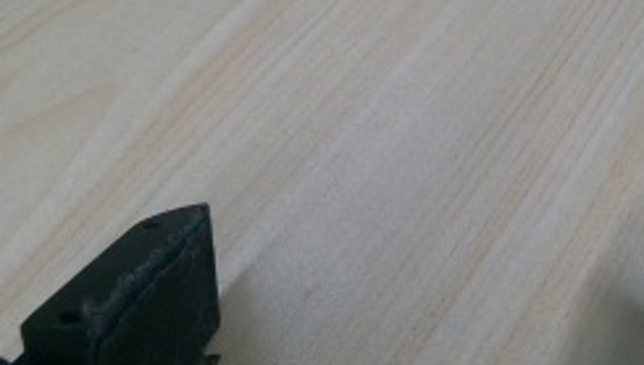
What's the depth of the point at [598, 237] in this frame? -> approximately 107 mm
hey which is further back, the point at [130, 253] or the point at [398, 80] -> the point at [398, 80]
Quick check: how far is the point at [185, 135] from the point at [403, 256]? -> approximately 55 mm
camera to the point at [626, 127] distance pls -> approximately 118 mm
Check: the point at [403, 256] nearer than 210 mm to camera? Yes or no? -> yes
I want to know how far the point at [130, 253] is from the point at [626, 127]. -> approximately 103 mm
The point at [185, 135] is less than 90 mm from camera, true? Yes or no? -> no
